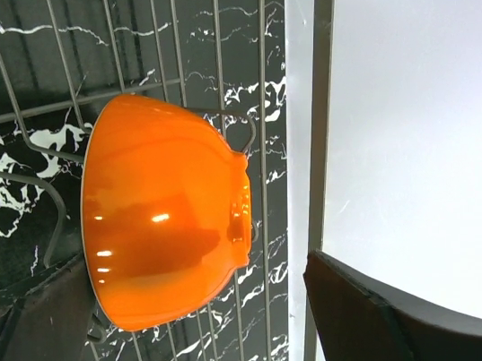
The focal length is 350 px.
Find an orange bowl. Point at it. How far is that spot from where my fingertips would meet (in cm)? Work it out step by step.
Where the fingertips would meet: pixel (201, 254), depth ≈ 14.9 cm
Orange bowl: pixel (167, 207), depth ≈ 12.5 cm
Forward = object depth - fingertip depth = 12.5 - 14.9 = -2.4 cm
Right of the fingertips ≈ -1.2 cm
Down from the fingertips ≈ -2.0 cm
Straight-line distance = √(forward² + right² + down²) = √((-2.4)² + (-1.2)² + (-2.0)²) = 3.3 cm
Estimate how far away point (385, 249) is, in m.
0.349
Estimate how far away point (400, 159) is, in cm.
30.5
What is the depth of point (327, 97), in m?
0.330
